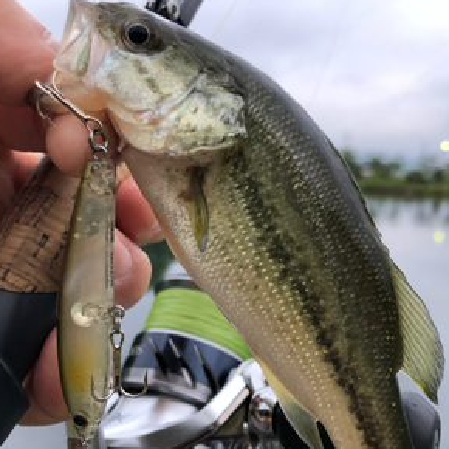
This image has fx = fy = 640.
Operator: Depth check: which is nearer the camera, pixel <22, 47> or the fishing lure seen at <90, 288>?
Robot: fishing lure seen at <90, 288>
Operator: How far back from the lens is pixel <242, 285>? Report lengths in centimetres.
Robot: 17.5
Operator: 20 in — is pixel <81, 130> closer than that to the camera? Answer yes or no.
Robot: Yes.
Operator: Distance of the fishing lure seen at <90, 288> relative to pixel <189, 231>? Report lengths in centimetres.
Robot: 3.4
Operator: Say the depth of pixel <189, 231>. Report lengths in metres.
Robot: 0.176
